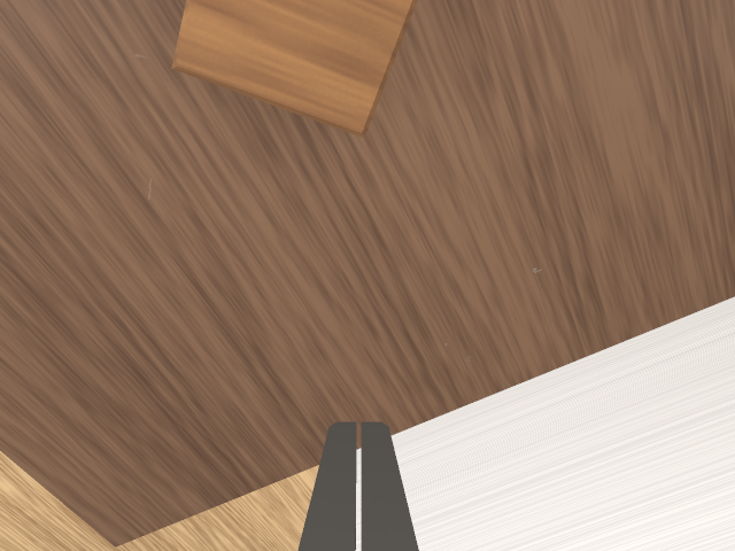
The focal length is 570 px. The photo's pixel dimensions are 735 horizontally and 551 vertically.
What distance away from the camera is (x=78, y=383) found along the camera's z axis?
0.262 meters

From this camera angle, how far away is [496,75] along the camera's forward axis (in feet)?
0.679

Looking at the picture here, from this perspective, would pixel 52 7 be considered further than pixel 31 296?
No

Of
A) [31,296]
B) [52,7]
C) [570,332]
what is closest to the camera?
[52,7]

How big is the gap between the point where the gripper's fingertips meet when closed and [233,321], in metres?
0.158

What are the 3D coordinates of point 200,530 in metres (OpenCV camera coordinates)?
(-0.365, 0.558, 1.248)

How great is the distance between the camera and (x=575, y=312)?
0.860ft

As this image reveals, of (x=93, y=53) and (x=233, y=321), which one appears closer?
(x=93, y=53)

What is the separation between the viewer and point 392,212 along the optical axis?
9.09 inches

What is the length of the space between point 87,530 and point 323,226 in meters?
1.281

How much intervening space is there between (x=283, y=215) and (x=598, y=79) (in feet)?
0.424

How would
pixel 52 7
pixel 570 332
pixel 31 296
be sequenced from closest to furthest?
pixel 52 7, pixel 31 296, pixel 570 332

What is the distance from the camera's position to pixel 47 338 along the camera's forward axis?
0.249 meters

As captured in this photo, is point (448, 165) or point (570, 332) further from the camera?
point (570, 332)

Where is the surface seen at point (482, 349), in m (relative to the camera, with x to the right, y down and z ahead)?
(0.054, 0.035, 0.269)

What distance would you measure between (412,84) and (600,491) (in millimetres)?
489

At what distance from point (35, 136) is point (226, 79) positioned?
0.329 feet

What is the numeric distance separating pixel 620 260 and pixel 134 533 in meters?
0.289

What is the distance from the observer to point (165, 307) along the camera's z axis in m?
0.245

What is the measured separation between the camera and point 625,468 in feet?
1.831

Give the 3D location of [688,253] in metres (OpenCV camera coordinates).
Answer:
(0.141, -0.010, 0.250)

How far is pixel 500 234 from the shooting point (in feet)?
0.785

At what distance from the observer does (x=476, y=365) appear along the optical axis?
27.3cm

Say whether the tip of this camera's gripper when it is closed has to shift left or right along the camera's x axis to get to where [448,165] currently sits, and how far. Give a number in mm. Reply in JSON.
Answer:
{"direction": "right", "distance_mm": 33}

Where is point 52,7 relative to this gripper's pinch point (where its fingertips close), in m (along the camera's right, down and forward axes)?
(-0.101, -0.115, 0.082)

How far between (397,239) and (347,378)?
76mm
